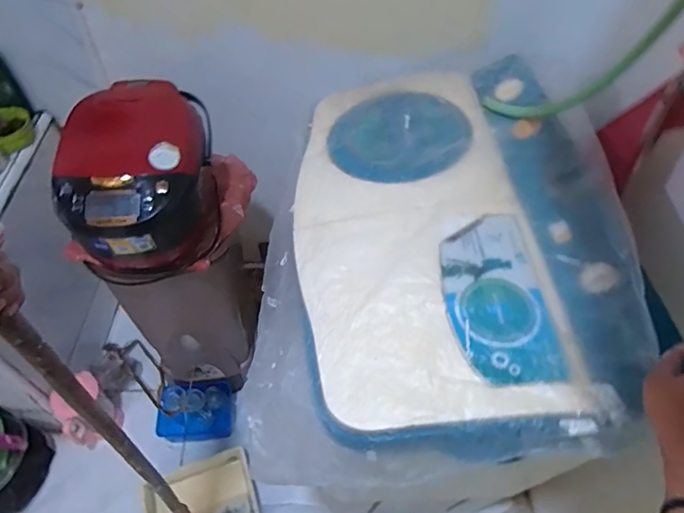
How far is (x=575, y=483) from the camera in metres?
1.179

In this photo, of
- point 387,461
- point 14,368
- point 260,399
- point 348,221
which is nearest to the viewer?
point 387,461

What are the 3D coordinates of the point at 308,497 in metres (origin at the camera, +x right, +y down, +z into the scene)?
(-0.090, 0.646, 1.213)

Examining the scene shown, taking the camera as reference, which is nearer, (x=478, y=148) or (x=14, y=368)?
(x=478, y=148)

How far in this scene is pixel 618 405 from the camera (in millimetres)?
533

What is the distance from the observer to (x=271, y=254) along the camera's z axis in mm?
788

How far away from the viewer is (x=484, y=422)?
55.3cm

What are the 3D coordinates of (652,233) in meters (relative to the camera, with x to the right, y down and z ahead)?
(0.549, -0.040, 0.817)

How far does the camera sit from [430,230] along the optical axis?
0.734 metres

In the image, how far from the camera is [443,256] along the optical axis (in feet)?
2.306

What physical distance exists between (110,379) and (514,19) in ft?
4.823

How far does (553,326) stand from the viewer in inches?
24.52

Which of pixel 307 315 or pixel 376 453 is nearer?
pixel 376 453

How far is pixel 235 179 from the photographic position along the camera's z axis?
110.7 centimetres

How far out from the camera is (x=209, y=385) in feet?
4.349

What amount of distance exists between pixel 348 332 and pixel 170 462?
0.962 meters

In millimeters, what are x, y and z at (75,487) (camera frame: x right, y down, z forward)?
(-752, 651, 1255)

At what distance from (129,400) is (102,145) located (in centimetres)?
87.6

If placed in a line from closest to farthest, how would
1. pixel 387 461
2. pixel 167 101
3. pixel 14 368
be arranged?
pixel 387 461
pixel 167 101
pixel 14 368

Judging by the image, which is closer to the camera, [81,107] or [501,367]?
[501,367]

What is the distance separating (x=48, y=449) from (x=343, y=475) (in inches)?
42.35

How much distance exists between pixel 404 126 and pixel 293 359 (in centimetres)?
51.6

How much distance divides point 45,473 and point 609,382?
1.426 m
